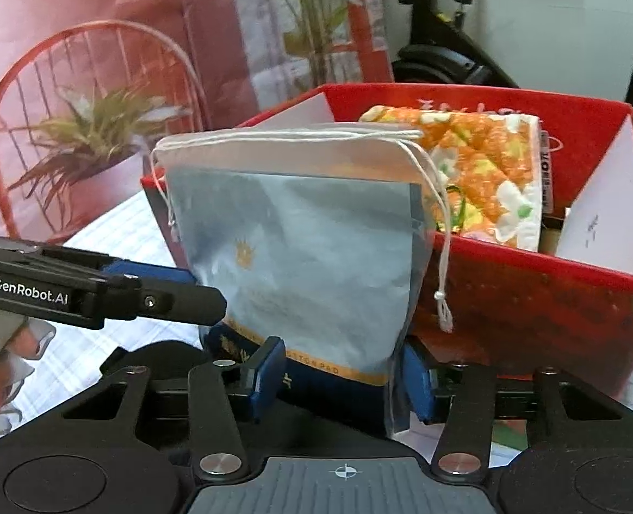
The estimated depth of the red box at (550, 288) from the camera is 0.119 m.
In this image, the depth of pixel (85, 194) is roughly 0.612 m.
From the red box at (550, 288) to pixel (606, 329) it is 0.027 m.
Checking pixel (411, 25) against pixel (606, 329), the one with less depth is pixel (606, 329).
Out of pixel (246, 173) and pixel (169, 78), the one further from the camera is pixel (169, 78).
